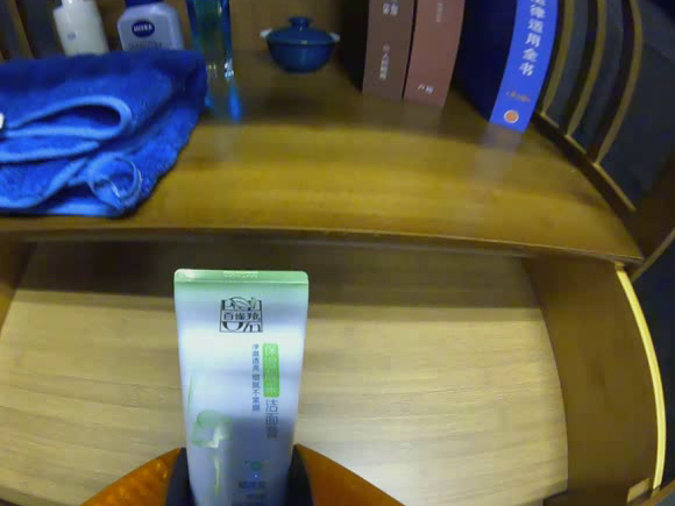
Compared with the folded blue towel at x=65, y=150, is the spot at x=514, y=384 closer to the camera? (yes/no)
no
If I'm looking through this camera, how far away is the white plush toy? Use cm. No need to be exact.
not found
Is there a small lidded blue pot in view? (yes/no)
yes
